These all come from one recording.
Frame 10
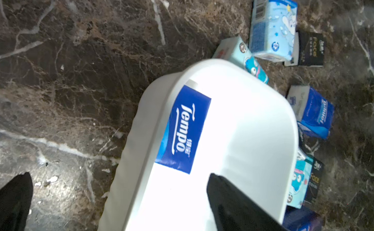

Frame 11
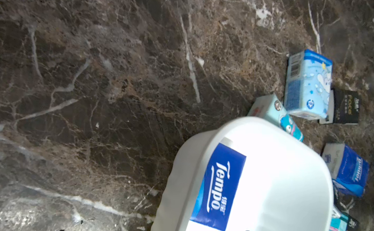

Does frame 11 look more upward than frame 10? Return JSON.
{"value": "yes"}
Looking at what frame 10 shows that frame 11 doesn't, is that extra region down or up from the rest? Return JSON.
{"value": "down"}
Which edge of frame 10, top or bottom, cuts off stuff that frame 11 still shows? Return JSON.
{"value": "top"}
